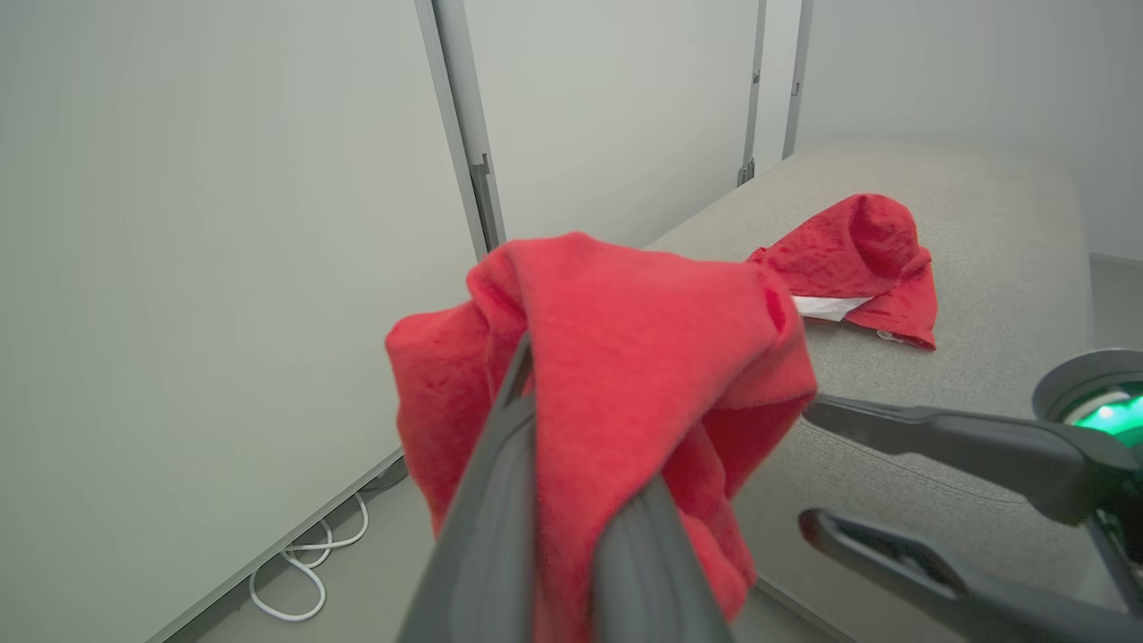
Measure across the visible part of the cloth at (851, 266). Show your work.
Actual span: about 12.1 cm
Endpoints: (837, 315), (872, 194)
Span in pixels = sqrt((872 - 837)^2 + (315 - 194)^2) = 126 px
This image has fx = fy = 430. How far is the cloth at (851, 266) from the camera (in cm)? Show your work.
Depth = focal length * actual span / span in pixels = 430 * 12.1 / 126 = 41.3 cm
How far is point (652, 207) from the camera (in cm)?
112.8
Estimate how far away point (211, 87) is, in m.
0.428
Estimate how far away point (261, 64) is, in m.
0.454
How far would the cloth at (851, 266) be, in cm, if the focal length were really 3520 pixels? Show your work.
Depth = focal length * actual span / span in pixels = 3520 * 12.1 / 126 = 338.0 cm
